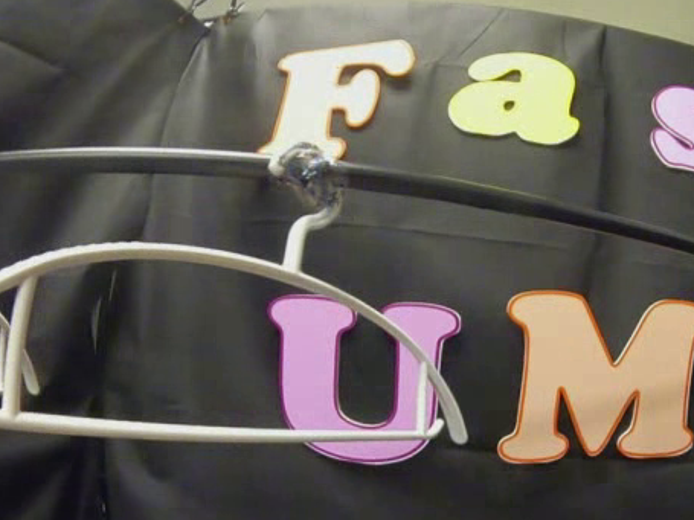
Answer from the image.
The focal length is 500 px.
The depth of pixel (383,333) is 77.7 cm.
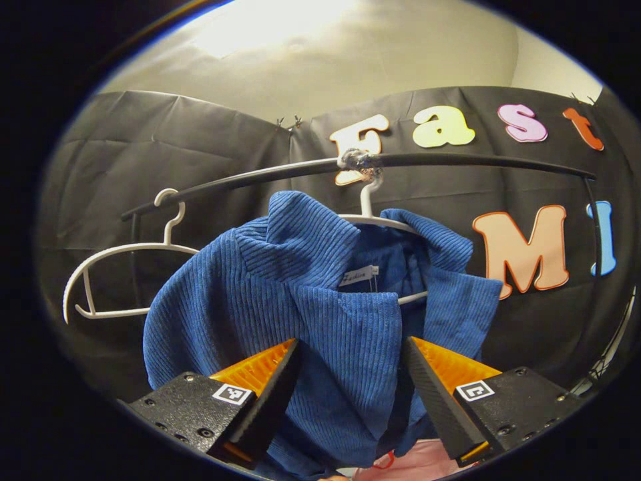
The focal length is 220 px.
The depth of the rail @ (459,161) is 19.2 cm.
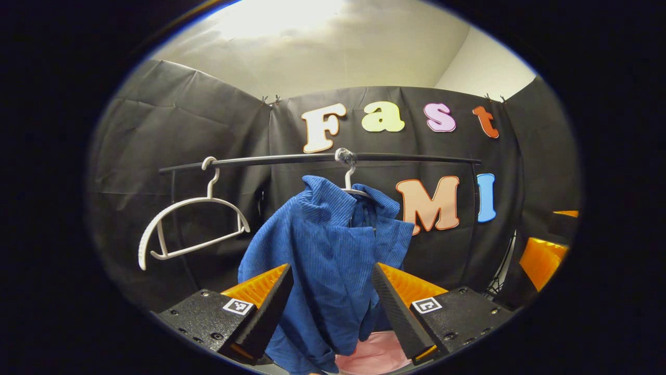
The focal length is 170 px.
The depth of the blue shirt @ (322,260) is 20.0 cm.
